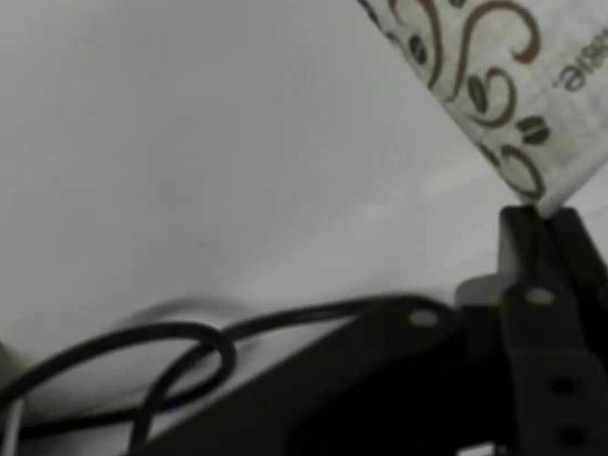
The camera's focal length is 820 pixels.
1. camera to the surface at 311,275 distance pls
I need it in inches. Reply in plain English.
The distance from the camera to the surface at 311,275 is 16.9 in.
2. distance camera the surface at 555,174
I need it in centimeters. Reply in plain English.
The range from the camera to the surface at 555,174 is 14.7 cm.
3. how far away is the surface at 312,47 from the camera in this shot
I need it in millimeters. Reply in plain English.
The z-distance from the camera to the surface at 312,47 is 327 mm.
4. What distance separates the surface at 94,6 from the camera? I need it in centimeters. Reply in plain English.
The surface at 94,6 appears at a camera distance of 31.7 cm.
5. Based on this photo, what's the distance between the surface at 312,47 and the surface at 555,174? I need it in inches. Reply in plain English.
The surface at 312,47 and the surface at 555,174 sit about 7.7 in from each other.
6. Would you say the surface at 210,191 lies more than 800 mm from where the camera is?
No.
